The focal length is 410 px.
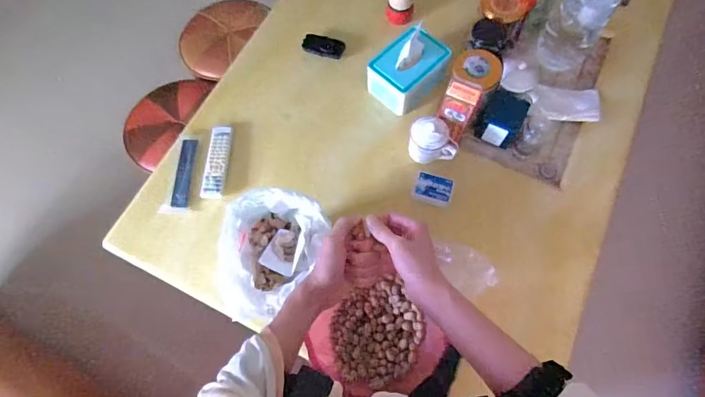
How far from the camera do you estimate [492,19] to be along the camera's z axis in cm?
91.7

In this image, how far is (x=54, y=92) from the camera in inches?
82.09

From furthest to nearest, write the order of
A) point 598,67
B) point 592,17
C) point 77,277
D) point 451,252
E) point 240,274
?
point 77,277 > point 598,67 > point 592,17 > point 451,252 > point 240,274

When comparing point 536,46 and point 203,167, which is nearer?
point 203,167

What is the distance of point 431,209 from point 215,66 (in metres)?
0.881

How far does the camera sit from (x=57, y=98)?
211.1 cm

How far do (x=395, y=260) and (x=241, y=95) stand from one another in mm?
744

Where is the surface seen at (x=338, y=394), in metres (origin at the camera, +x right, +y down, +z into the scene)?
(-0.017, 0.246, 0.509)

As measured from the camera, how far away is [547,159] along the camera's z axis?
983 millimetres

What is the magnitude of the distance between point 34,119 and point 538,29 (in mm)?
2297

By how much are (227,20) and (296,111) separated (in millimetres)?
594

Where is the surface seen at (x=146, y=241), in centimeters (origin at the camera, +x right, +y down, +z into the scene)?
(-46.3, 9.7, 91.4)

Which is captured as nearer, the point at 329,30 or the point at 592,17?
the point at 592,17

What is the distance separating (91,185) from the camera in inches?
91.84

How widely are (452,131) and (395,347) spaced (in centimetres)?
49.3

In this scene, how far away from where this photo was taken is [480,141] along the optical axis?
98.4 centimetres

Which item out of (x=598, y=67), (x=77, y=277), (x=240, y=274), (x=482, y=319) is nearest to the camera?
(x=482, y=319)

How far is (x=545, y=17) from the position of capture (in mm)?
1035

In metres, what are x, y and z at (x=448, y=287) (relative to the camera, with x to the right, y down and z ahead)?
(0.100, 0.093, 0.423)

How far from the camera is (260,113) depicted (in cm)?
101.3

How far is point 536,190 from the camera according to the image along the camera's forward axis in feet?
3.016

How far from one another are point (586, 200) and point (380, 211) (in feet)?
1.492

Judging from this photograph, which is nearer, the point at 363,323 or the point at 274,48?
the point at 363,323
